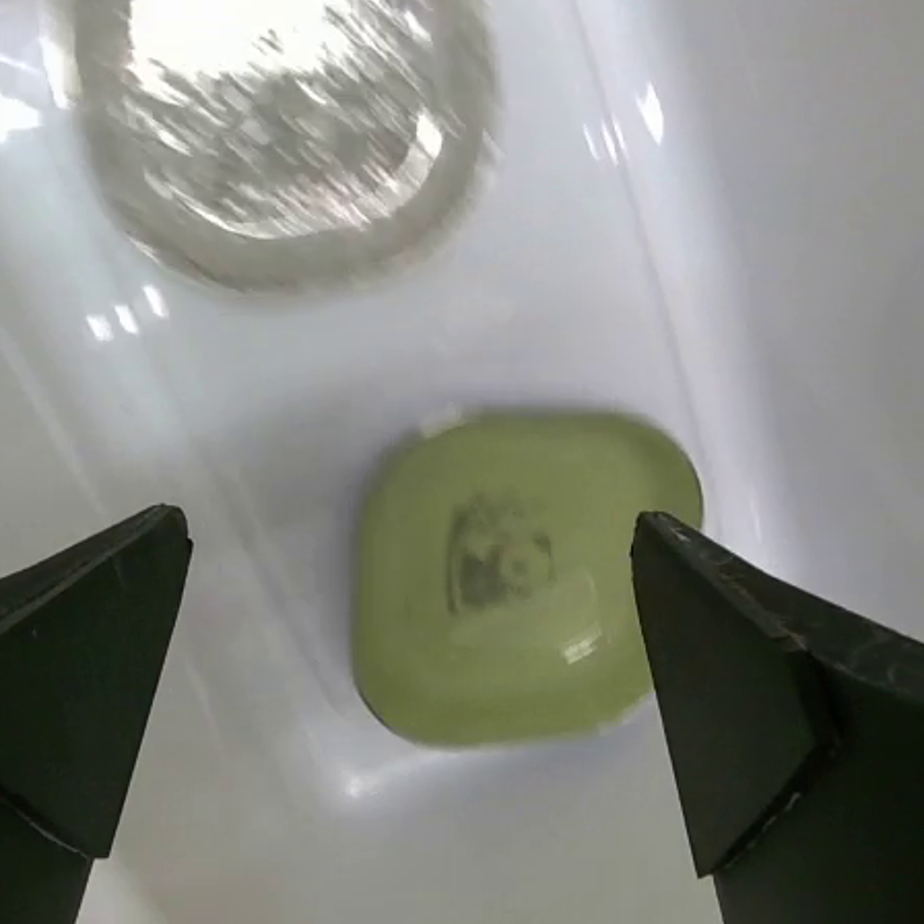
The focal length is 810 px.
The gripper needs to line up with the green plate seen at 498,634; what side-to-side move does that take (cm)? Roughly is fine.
right 3 cm
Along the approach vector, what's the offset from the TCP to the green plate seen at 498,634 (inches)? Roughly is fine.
3 in
